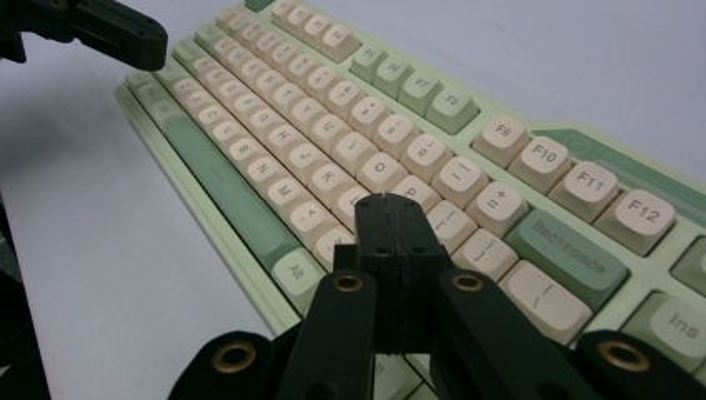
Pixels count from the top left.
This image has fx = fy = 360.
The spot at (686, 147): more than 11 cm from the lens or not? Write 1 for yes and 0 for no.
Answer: 1
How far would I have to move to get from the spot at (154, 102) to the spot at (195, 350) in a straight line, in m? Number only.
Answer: 0.151
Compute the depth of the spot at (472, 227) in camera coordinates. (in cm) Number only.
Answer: 13.9
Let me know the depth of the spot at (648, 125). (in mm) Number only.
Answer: 185
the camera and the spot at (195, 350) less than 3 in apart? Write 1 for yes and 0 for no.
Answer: 0
